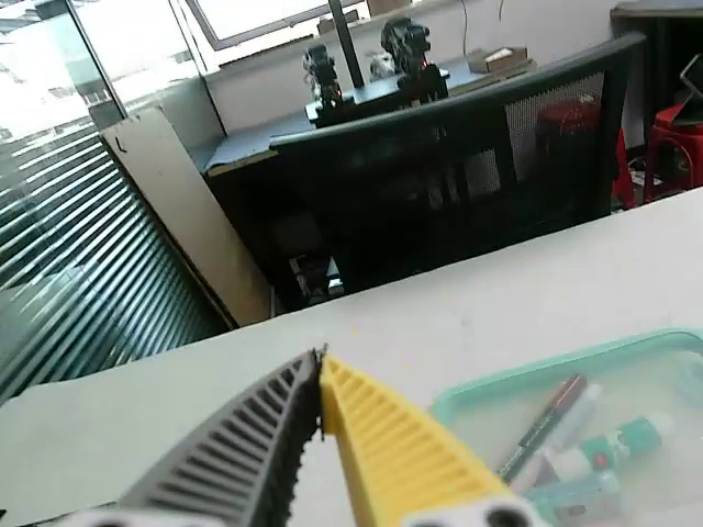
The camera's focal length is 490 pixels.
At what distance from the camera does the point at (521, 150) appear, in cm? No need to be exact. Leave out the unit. 68
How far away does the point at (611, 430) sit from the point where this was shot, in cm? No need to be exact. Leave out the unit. 34
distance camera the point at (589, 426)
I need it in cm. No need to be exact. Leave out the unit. 35
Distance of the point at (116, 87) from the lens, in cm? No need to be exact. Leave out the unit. 117
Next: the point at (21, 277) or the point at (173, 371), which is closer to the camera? point at (173, 371)
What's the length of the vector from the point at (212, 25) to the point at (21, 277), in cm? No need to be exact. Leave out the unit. 143
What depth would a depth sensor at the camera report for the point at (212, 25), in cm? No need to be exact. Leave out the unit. 185
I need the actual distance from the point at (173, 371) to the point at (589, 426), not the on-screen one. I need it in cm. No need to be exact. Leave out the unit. 43
